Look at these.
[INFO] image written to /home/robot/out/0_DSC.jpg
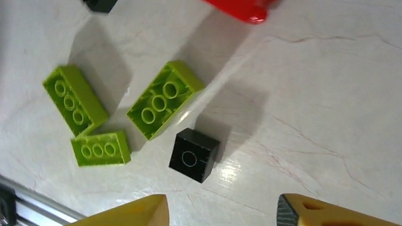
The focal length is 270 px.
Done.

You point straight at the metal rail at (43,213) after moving 9.0 inches left and 8.1 inches down.
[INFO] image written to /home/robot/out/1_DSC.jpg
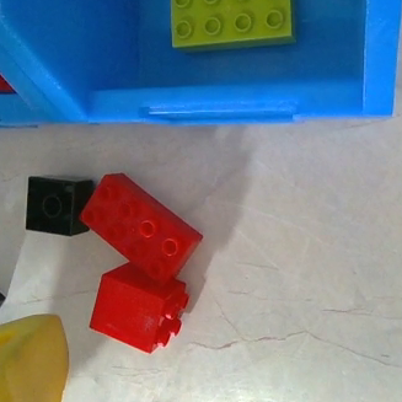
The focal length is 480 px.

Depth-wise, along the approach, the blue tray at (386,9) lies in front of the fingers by 3.5 inches.
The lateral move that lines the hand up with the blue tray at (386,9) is 1.8 inches right.
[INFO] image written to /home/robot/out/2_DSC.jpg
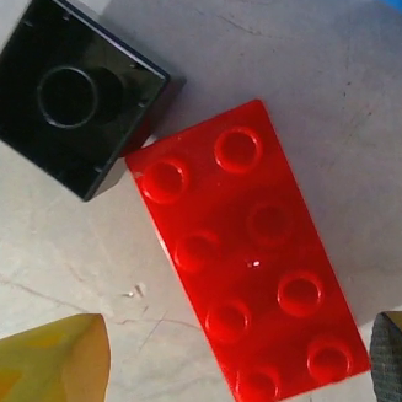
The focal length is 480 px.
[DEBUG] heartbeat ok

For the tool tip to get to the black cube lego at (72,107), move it 1.4 inches left, 1.5 inches up and 1.0 inches forward.
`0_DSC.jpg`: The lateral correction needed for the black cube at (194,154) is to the left.
